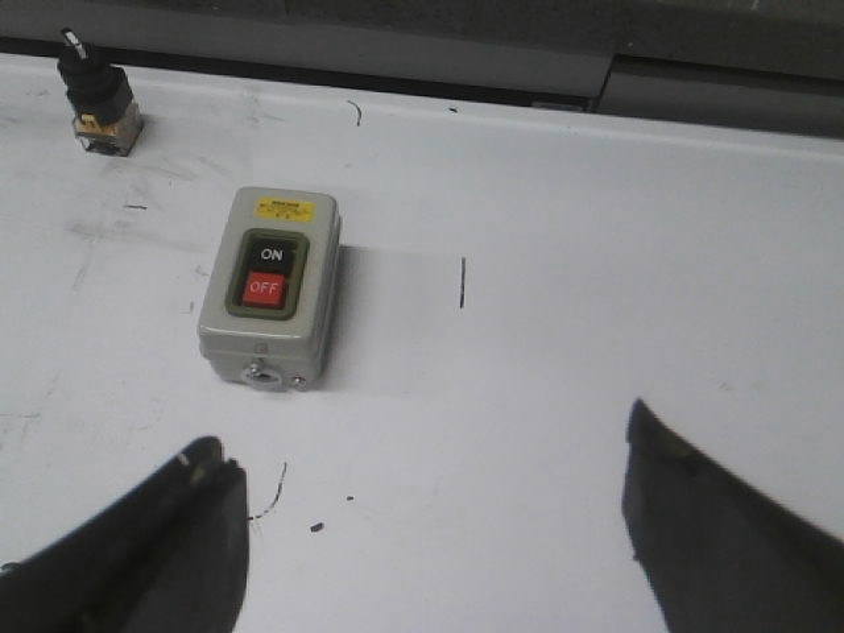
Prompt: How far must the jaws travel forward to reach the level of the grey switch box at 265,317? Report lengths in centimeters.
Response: 18.7 cm

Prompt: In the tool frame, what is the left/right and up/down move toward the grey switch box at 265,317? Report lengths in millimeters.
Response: left: 76 mm / down: 44 mm

